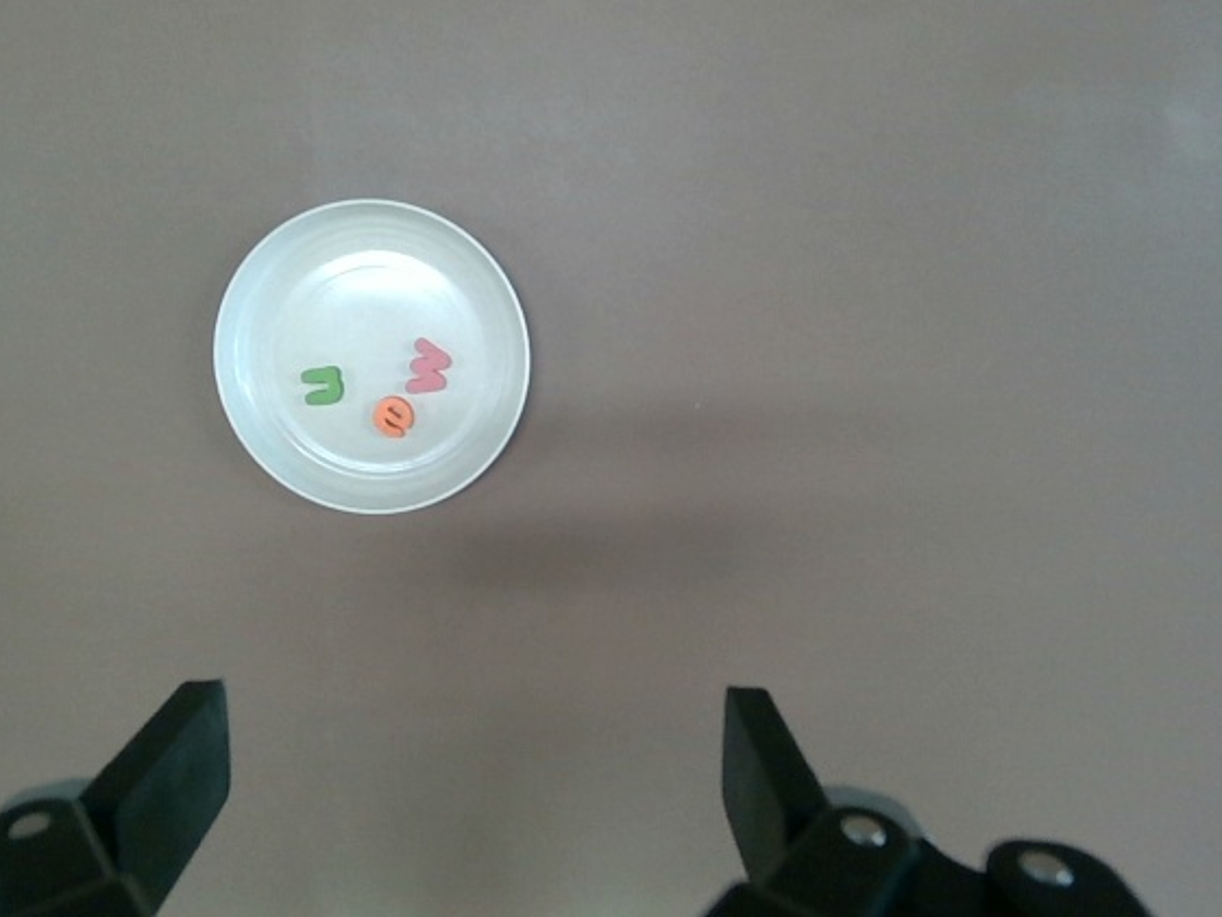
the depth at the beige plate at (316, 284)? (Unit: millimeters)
543 mm
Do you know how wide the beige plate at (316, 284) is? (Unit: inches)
7.8 in
